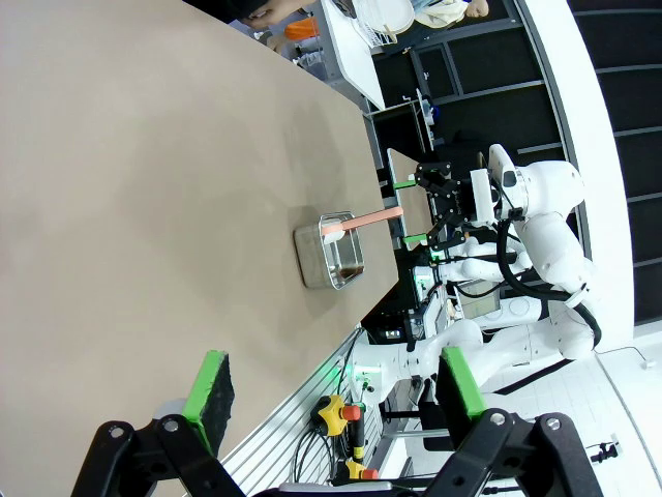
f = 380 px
In this image, is the surface at (287,140) over 50 in away from the camera?
nope
Compare the surface at (563,71) with the surface at (299,330): which one is closer to the camera?
the surface at (299,330)
Depth reading at the surface at (63,209)?
~10.1 in
